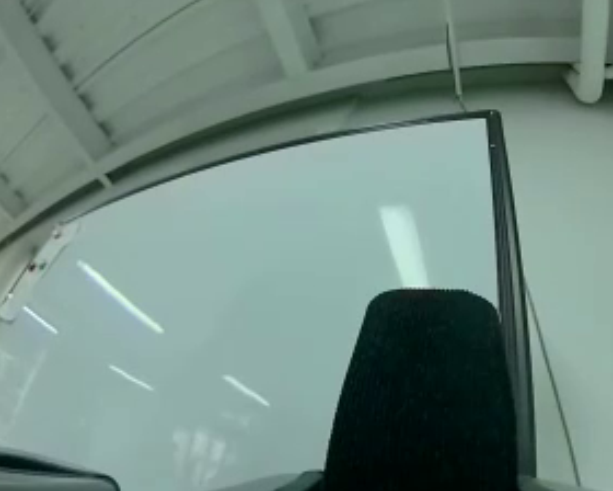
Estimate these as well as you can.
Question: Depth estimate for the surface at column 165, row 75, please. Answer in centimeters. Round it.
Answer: About 196 cm.

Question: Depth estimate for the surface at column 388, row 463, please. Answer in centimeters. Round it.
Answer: About 8 cm.

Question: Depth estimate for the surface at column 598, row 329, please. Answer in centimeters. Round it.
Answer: About 42 cm.

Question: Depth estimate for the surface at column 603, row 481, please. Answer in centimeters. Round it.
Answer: About 26 cm.

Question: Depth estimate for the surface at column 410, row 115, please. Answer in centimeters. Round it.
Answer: About 133 cm.

